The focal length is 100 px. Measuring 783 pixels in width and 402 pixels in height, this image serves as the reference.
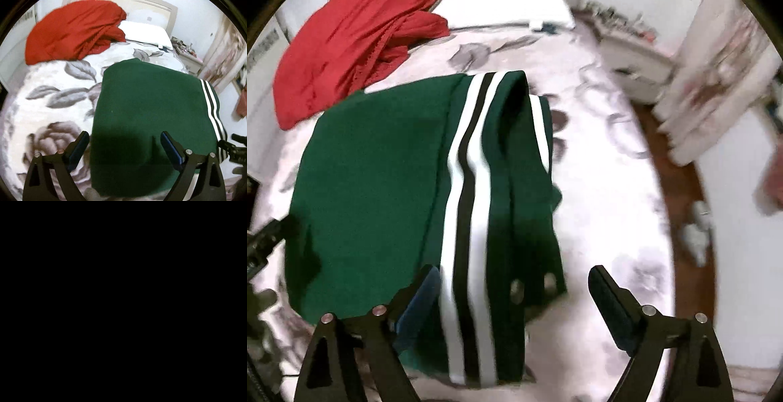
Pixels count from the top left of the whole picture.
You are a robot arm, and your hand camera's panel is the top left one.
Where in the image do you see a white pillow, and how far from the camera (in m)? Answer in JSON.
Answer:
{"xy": [147, 34], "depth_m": 0.656}

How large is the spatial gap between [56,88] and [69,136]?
23.7 centimetres

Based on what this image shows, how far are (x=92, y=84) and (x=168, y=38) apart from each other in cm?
87.9

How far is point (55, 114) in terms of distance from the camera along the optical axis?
0.294 meters

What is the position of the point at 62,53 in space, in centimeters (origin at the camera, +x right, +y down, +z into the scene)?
(-36.4, -30.8, 41.5)

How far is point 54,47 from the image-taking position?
1.325ft

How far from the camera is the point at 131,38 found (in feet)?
2.079

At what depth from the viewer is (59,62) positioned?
0.440 meters

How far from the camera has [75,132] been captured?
281 millimetres

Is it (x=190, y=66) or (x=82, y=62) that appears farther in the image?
(x=190, y=66)

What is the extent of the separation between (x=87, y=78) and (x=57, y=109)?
19.4cm

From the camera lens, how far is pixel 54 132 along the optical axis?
260mm

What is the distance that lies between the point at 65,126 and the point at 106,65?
14.15 inches

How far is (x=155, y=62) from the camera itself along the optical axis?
1.787ft

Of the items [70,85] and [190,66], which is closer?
[70,85]

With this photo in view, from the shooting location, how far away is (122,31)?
0.568 metres

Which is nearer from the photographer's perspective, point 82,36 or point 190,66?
point 82,36

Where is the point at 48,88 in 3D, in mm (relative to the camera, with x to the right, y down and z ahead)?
(-361, -80, 344)
